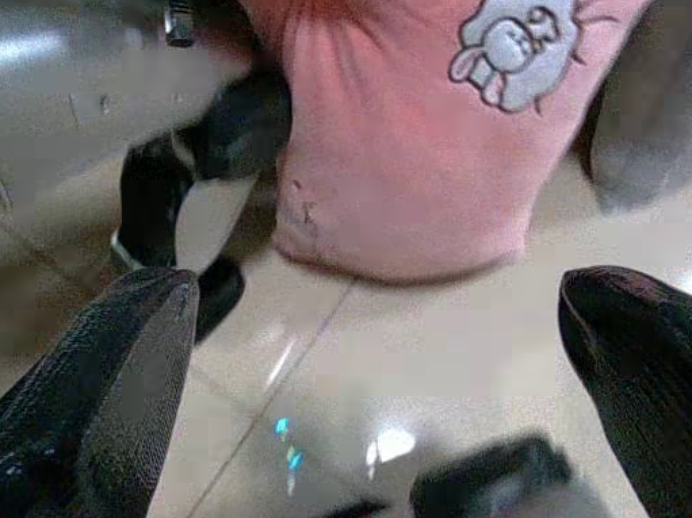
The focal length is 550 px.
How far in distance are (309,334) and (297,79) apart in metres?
0.33

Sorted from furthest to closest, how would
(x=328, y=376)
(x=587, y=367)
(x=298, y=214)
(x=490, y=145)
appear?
(x=328, y=376)
(x=298, y=214)
(x=490, y=145)
(x=587, y=367)

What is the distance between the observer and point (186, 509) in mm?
548

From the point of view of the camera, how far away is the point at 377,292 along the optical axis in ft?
2.00

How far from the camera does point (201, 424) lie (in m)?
0.57

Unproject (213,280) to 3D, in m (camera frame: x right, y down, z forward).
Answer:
(-0.148, 0.024, 0.608)

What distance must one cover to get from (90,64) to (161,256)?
215 millimetres

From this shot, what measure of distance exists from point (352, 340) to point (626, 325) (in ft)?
1.71

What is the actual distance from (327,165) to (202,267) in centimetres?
17.0

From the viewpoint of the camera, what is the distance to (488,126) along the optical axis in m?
0.38

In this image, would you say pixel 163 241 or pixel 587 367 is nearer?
pixel 587 367

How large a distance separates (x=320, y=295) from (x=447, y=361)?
0.15 meters

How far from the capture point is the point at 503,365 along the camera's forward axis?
575mm

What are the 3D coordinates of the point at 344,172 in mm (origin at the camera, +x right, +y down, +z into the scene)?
(-2, -65, 411)

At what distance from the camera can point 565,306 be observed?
0.10 metres

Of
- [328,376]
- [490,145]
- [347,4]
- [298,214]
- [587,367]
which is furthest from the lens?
[328,376]

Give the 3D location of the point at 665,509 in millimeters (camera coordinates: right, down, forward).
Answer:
(45, 35, 79)

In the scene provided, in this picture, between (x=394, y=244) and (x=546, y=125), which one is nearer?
(x=546, y=125)

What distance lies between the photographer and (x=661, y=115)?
0.52m

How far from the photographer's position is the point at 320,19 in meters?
0.31

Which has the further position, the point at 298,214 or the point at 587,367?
the point at 298,214

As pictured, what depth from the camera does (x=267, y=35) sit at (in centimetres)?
33.8

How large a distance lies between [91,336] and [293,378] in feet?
1.73
